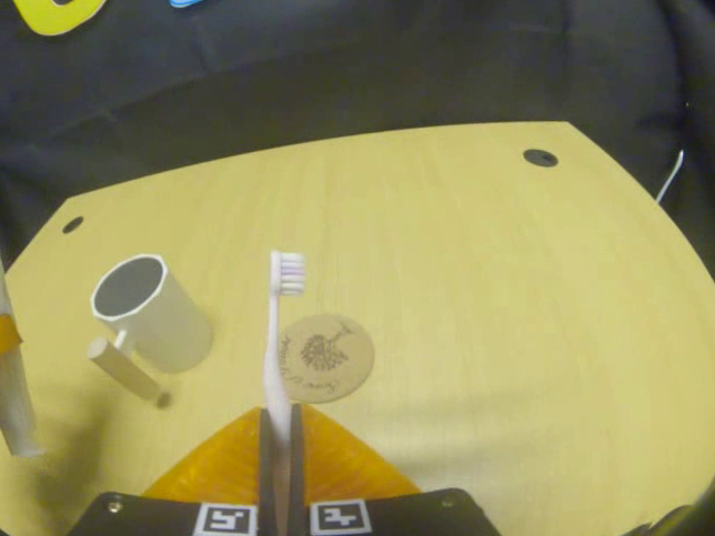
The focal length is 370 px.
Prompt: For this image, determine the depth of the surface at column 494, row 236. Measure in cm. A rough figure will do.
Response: 36 cm

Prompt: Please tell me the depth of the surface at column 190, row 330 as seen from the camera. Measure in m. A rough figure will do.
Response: 0.26 m

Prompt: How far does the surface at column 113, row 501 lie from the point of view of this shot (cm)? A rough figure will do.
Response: 5 cm

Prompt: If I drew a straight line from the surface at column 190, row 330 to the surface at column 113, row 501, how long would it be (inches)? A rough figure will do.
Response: 9 in

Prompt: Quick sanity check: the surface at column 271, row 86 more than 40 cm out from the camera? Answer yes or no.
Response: yes

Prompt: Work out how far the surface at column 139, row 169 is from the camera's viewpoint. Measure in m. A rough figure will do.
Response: 0.69 m

